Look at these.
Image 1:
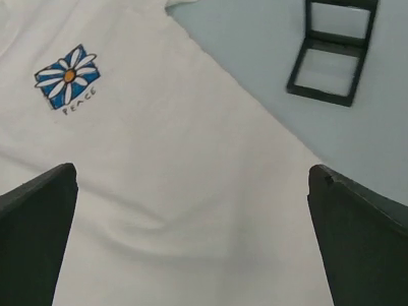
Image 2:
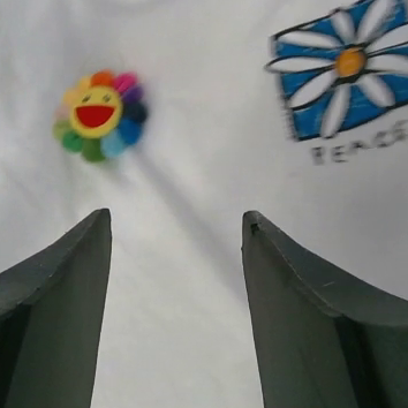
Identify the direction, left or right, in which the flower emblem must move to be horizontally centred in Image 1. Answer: right
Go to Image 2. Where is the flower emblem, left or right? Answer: right
